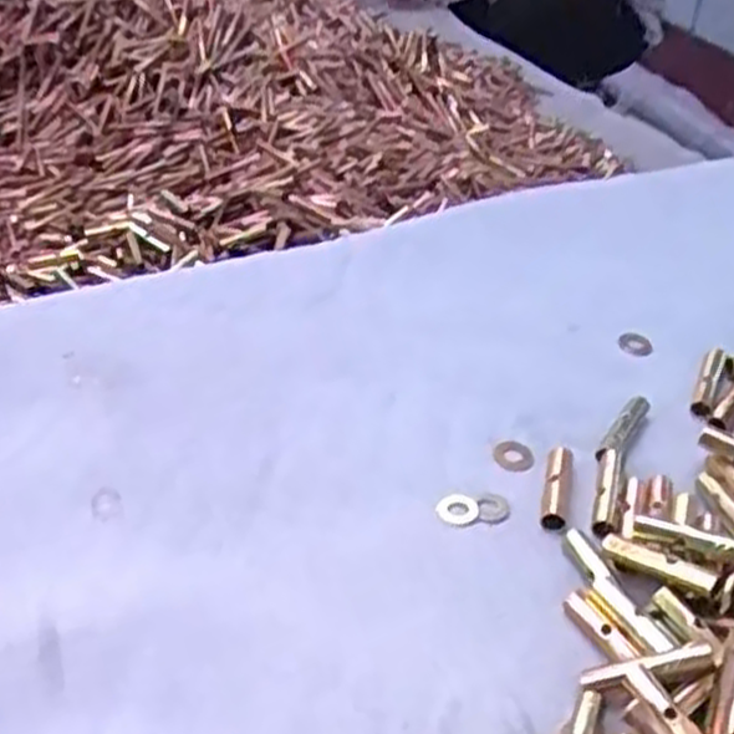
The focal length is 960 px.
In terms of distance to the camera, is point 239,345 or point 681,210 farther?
point 681,210

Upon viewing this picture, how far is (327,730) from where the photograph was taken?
0.30 metres

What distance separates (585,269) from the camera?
20.71 inches

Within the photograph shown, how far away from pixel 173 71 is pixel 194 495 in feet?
2.49

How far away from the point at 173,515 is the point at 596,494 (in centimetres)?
16.6

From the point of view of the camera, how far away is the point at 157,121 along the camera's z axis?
101.1 cm

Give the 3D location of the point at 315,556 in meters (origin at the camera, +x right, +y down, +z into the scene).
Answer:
(-0.019, 0.071, 0.359)

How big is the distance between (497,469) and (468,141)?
2.285 feet

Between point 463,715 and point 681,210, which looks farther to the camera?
point 681,210

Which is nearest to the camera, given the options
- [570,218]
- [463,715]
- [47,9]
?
[463,715]

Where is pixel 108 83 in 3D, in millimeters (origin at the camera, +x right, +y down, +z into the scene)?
(-283, -310, 1054)

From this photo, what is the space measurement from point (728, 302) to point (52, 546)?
36.6 cm

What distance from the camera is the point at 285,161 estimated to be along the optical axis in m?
0.86

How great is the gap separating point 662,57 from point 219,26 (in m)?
1.60

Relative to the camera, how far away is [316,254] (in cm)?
51.9

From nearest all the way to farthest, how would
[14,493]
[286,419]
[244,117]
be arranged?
[14,493] → [286,419] → [244,117]

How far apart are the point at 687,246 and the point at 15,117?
0.78 m

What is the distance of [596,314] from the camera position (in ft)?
1.63

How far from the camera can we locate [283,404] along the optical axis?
0.43 meters

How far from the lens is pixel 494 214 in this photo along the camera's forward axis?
564mm

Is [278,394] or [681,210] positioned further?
[681,210]

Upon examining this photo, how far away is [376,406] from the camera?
0.43 m

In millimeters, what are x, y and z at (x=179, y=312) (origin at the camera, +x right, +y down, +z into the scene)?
(-90, -26, 462)
